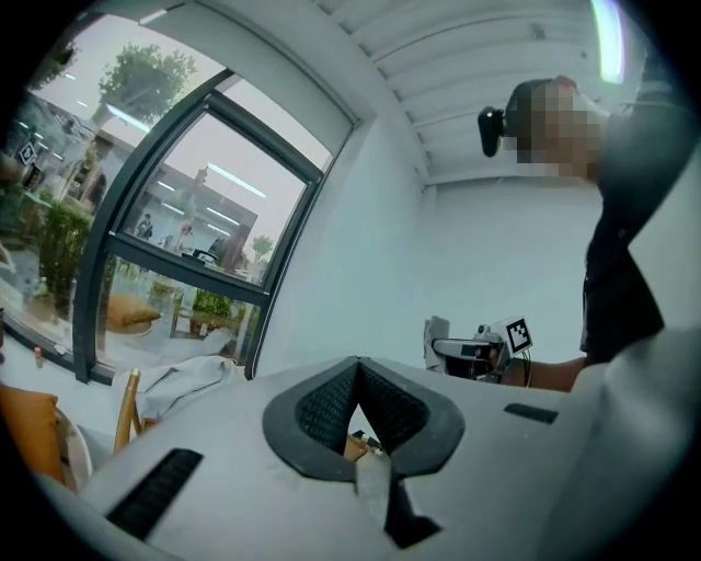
- the spot at pixel (354, 344) behind the spot at pixel (445, 391) (depth) (m): 0.906
- closer to viewer the spot at pixel (344, 190) vs the spot at pixel (461, 351): spot at pixel (461, 351)
- camera range to the spot at pixel (290, 133) (m): 0.800
- estimated 3D distance, the spot at pixel (364, 308) to the spot at pixel (344, 190) (m): 0.696
- more distant: the spot at pixel (335, 248) or the spot at pixel (364, 308): spot at pixel (364, 308)
